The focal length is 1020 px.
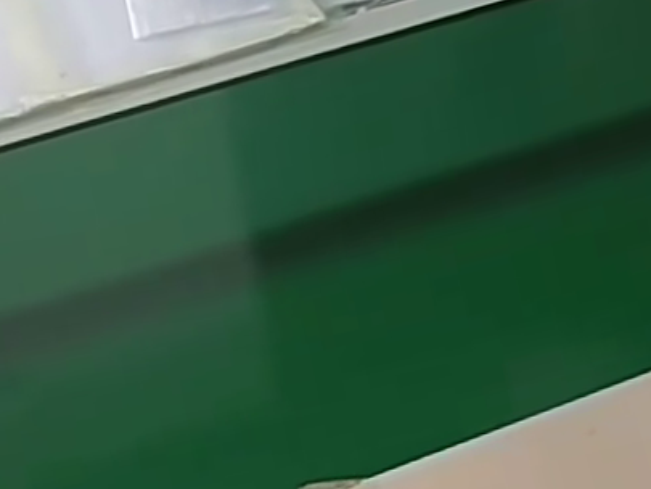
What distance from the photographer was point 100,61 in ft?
2.79

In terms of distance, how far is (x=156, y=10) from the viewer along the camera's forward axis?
88.4 cm

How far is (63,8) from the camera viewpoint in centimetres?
90.1

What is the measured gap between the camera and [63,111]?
0.81 m

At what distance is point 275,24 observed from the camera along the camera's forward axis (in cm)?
87.7

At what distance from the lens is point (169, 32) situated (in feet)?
2.84

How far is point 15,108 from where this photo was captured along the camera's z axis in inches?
31.85

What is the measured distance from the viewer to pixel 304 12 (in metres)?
0.89
